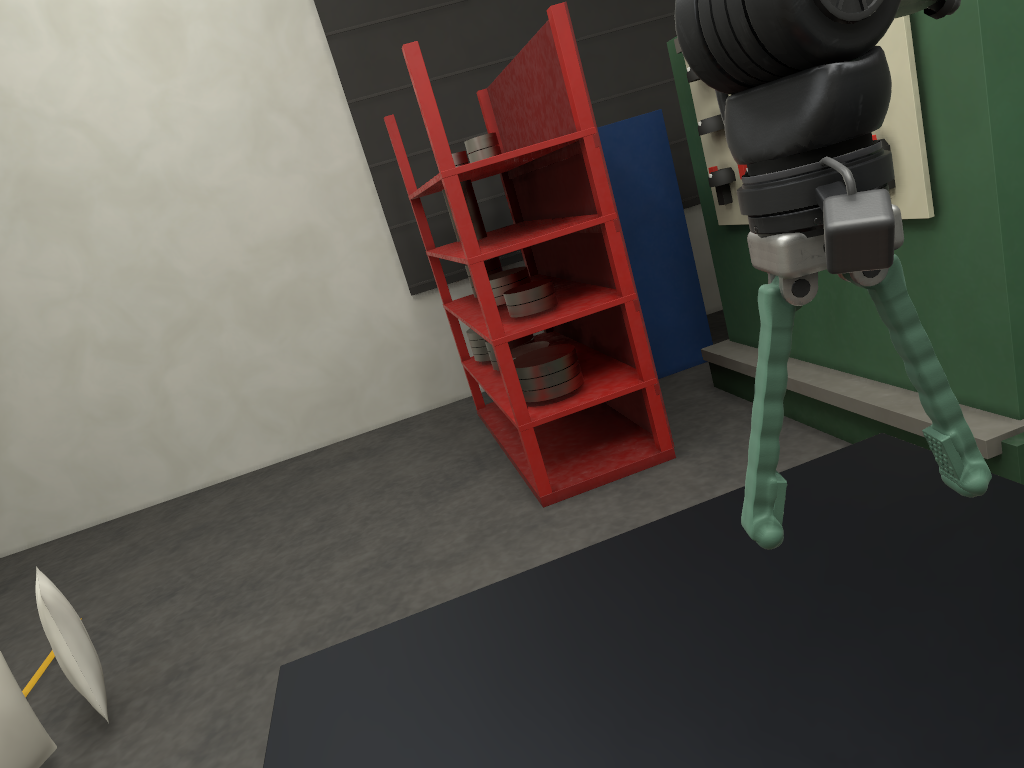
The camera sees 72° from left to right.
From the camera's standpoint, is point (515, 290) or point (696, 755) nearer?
point (696, 755)

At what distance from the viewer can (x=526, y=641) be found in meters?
0.815

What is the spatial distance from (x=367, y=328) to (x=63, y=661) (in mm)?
2828

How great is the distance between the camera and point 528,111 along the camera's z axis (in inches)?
133.71

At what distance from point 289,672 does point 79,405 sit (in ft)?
14.030

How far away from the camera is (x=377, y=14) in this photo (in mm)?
4299

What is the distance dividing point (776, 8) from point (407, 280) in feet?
14.714

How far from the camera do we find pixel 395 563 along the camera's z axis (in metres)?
2.837

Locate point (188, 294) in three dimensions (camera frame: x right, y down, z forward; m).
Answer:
(-2.040, -0.564, 4.408)

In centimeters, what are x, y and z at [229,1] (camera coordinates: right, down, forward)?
(-167.1, -226.3, 413.6)

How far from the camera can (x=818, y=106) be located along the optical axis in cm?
29.8

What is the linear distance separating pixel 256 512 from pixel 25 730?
6.109ft

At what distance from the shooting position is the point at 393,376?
4.795m

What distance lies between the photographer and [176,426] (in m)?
4.552

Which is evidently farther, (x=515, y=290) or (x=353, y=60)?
(x=353, y=60)

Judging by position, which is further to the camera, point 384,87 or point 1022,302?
point 384,87

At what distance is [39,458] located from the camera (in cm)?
441.1

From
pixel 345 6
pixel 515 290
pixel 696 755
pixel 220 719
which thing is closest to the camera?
pixel 696 755

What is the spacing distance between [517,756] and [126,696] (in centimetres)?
238.4

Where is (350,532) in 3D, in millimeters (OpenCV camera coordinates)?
(-755, 694, 3266)

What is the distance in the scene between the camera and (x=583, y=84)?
2620 millimetres

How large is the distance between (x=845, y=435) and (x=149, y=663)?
279.6 centimetres

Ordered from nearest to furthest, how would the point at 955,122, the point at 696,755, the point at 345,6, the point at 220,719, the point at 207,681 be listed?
the point at 696,755 → the point at 955,122 → the point at 220,719 → the point at 207,681 → the point at 345,6
